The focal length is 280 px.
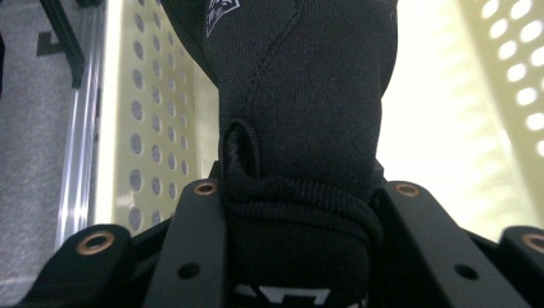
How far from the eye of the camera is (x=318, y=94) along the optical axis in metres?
0.067

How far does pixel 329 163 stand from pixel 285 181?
11mm

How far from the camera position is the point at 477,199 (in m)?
0.159

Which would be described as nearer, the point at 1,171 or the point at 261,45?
the point at 261,45

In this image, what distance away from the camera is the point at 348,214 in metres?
0.064

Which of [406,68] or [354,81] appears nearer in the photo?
[354,81]

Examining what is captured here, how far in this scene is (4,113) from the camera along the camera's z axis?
3.221 ft

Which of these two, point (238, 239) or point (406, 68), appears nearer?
point (238, 239)

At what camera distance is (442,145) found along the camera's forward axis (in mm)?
168

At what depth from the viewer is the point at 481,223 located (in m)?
0.155

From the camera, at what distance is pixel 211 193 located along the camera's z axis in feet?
0.264

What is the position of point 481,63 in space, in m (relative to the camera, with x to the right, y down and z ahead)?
(0.136, -0.059, 0.179)

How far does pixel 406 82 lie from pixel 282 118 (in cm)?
14.6

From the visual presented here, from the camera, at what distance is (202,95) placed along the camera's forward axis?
0.188 meters

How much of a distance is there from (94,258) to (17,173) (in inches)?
46.45

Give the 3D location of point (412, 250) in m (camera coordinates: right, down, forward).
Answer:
(0.031, 0.021, 0.061)

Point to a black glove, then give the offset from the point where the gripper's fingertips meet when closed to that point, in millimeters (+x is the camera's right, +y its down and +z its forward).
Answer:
(302,116), offset (-3, -11, -45)
